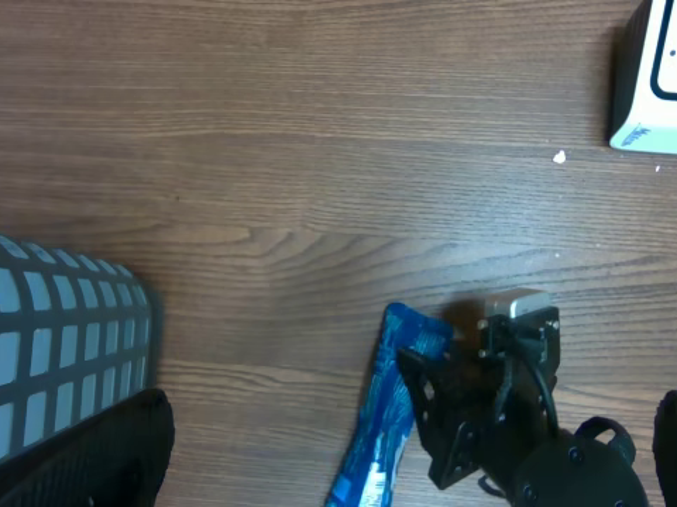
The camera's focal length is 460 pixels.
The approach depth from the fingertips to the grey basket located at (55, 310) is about 0.145 m.
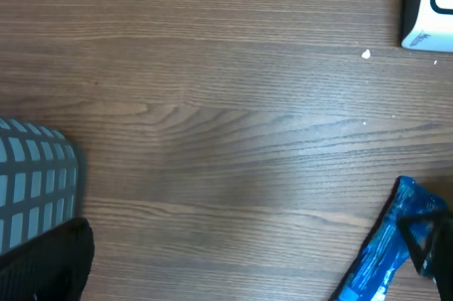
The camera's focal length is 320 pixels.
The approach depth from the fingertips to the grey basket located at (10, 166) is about 0.143 m.
